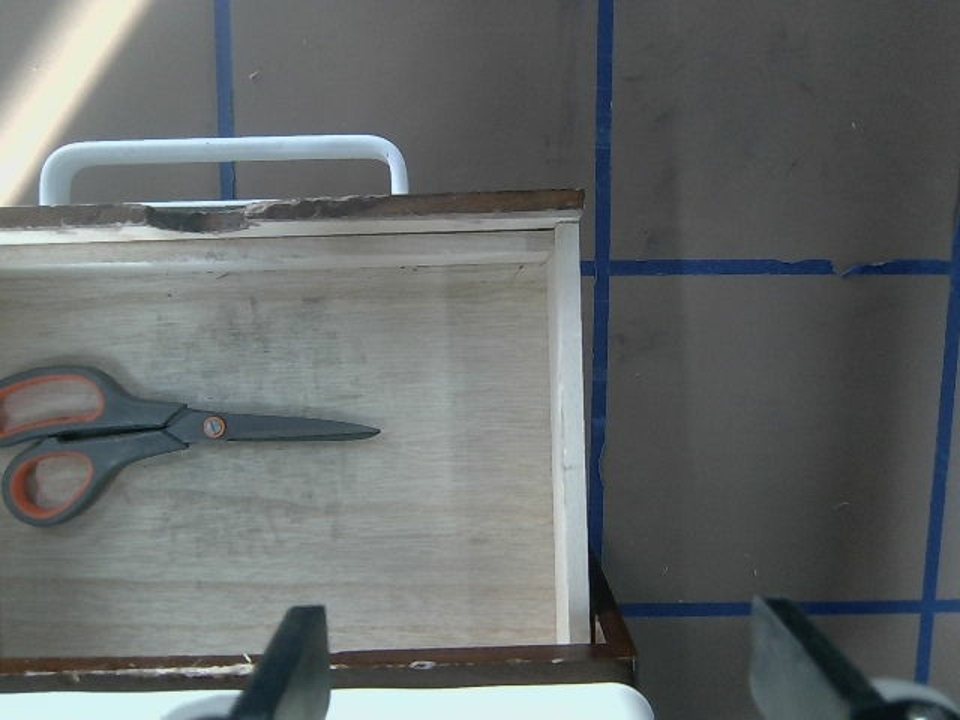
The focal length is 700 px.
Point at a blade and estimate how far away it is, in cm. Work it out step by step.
Pixel: (195, 426)
Endpoints: (167, 426), (368, 426)
Apparent size = 368 - 167 = 201 px
Physical size ≈ 9.7 cm
Distance from the camera = focal length × physical size / apparent size = 700 × 9.7 / 201 = 33.8 cm
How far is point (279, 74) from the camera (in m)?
0.439
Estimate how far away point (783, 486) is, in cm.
47.4
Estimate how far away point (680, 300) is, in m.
0.458
